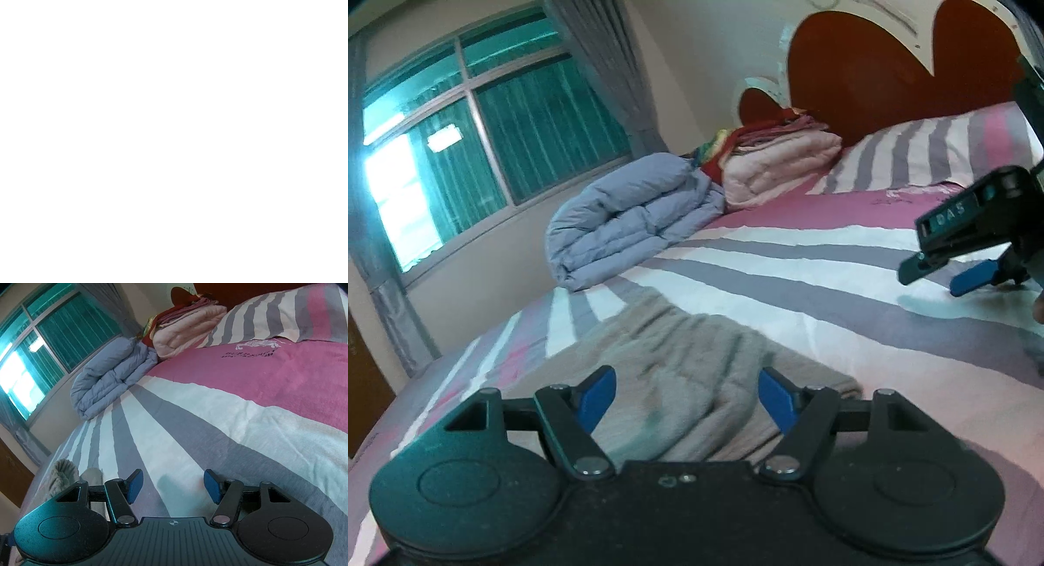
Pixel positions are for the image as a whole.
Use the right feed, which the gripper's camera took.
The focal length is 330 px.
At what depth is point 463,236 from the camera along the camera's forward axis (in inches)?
53.08

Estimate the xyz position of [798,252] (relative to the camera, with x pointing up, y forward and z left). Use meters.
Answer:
(0.068, 0.432, -0.155)

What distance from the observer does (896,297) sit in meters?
0.24

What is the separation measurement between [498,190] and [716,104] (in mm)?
1269

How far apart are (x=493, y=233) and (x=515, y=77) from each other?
3.228 ft

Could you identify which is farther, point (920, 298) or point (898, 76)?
point (898, 76)

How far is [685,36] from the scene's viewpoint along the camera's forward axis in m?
1.36

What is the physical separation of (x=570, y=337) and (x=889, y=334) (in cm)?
47.4

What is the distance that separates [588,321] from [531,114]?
5.234 feet

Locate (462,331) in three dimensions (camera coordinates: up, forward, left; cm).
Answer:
(-15.8, 135.7, 114.7)

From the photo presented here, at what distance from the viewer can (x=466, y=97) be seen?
126.3cm

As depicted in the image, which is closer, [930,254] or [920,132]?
[930,254]

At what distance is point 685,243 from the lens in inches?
32.22

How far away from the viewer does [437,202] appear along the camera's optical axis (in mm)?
1320

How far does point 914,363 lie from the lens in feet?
0.55

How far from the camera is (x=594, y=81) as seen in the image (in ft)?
4.82

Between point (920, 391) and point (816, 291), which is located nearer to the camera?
point (920, 391)

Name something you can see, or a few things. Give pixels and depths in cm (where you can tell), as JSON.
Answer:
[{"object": "pants", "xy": [697, 361]}, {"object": "curtained window", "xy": [492, 144]}, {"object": "dark red headboard", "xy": [891, 66], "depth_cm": 63.9}, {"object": "striped pillow", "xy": [936, 148], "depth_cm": 46.4}, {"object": "folded blue quilt", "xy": [631, 217], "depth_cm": 91.0}]
